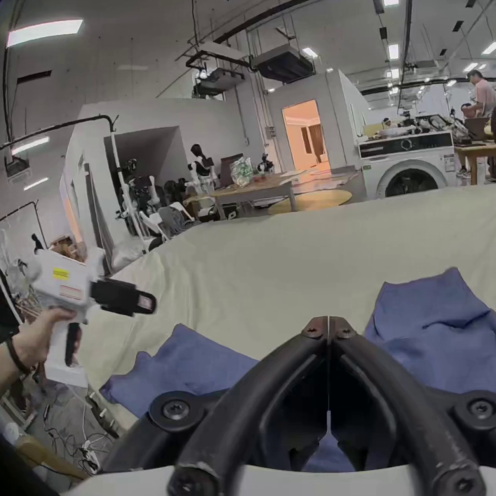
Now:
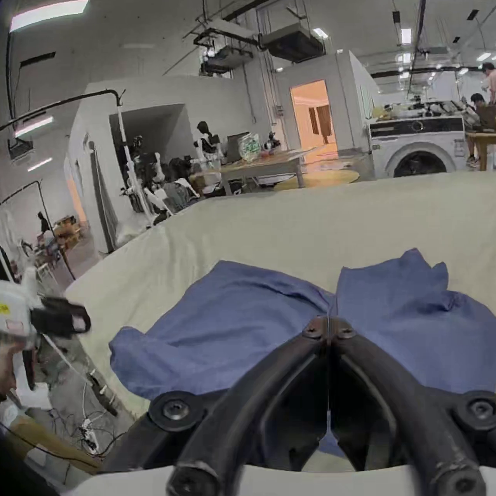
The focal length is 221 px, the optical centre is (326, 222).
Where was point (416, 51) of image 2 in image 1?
[404, 66]
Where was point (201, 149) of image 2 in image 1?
[195, 172]
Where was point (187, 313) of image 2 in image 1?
[182, 343]
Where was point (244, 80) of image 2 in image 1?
[237, 101]
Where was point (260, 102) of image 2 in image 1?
[252, 123]
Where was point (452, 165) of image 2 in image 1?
[443, 181]
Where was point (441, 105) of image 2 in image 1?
[429, 121]
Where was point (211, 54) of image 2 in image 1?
[204, 77]
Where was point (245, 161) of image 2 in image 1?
[238, 186]
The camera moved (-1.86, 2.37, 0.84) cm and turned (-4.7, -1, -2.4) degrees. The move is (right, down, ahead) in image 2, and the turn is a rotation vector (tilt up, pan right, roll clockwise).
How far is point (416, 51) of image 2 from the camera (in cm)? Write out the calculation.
Match in image 1: (404, 66)
Lens distortion: too large to triangulate
Depth ≈ 582.0 cm
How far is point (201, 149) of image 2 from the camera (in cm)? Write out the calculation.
Match in image 1: (195, 172)
Lens distortion: too large to triangulate
Depth ≈ 329.6 cm
